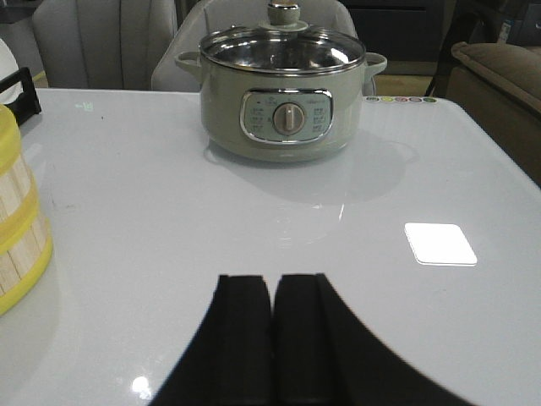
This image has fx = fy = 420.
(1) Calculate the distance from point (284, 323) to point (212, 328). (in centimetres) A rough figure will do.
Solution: Close to 2 centimeters.
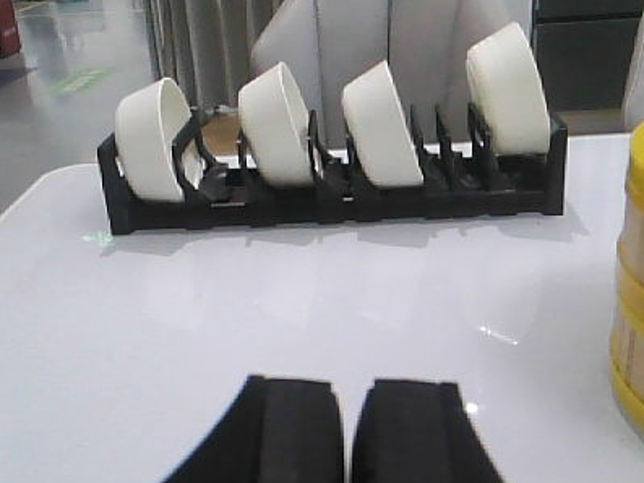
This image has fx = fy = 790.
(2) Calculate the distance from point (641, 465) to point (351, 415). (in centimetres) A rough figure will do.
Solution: Close to 15 centimeters.
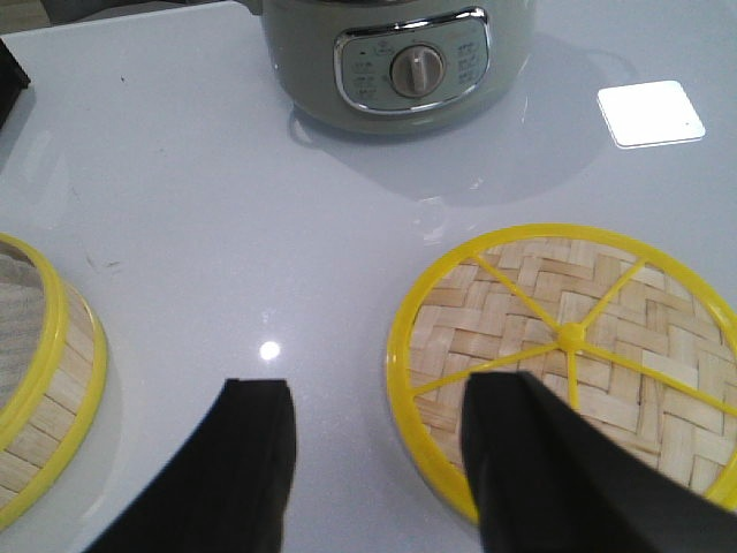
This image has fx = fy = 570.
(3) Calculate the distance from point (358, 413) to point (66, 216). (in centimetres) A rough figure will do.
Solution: Close to 34 centimeters.
